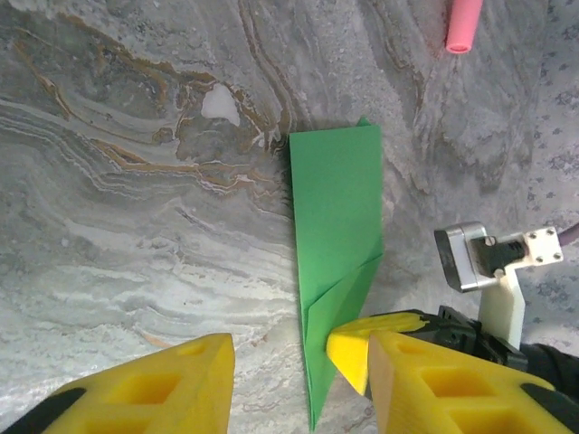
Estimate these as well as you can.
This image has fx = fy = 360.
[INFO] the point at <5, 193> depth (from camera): 12 cm.
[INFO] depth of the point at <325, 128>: 22 cm.
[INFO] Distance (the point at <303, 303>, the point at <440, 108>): 23 cm.
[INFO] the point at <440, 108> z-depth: 33 cm.
